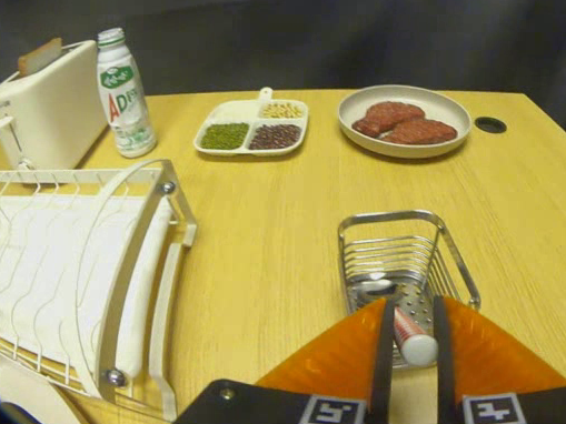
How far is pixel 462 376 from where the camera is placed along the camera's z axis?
85 millimetres

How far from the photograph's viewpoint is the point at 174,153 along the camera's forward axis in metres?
0.49

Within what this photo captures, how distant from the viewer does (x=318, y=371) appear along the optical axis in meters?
0.10

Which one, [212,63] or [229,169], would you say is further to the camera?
[212,63]

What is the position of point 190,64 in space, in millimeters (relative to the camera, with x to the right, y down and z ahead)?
(-233, -356, 748)

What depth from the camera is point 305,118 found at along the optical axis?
512 millimetres

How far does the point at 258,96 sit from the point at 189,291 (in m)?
0.43

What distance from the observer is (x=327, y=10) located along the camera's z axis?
651 mm

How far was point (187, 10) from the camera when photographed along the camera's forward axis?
2.169 ft

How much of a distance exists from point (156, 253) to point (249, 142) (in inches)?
8.99

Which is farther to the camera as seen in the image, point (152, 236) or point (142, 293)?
point (152, 236)

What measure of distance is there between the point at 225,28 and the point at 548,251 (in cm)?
75.1

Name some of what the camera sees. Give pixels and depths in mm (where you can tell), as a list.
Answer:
- white plate (32, 404)
- white toaster (45, 110)
- spoon (411, 333)
- green-labelled bottle (125, 93): 426 mm
- wire basket (406, 253)
- white dish rack (55, 270)

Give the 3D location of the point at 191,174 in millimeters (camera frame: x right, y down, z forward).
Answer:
(-118, -49, 452)

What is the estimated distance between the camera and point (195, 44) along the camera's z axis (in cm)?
71.6

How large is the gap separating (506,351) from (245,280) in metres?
0.25

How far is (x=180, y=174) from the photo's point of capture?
455 mm

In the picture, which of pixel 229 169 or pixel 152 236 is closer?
pixel 152 236
